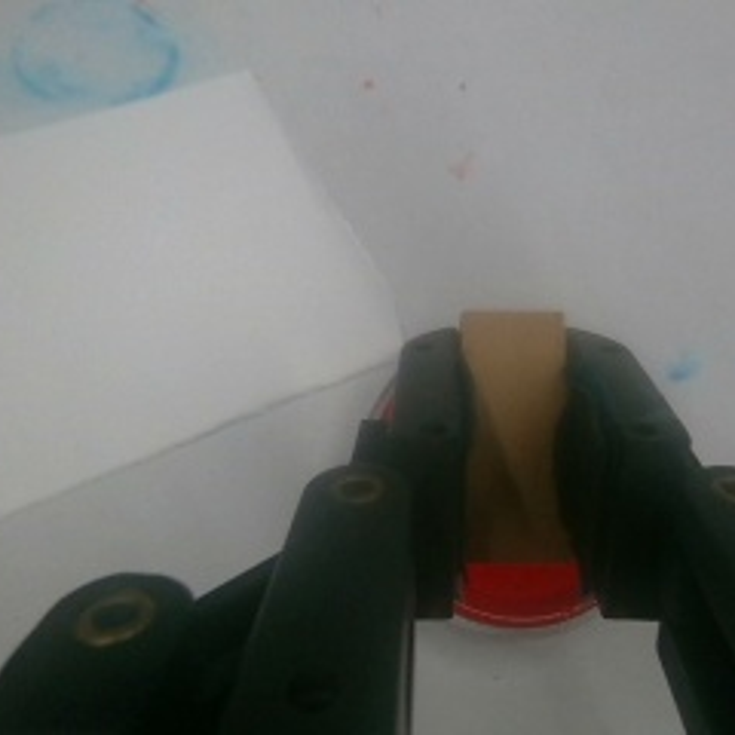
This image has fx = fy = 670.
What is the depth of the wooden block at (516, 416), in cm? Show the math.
True size ≈ 3.6 cm
Endpoints: (515, 313), (519, 561)
Size in the image = √((519 - 515)² + (561 - 313)²) = 248 px
Depth = focal length · true size / size in the image = 670 · 3.6 / 248 = 9.7 cm
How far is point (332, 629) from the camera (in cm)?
5.5
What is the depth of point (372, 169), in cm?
21.3
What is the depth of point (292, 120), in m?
0.214
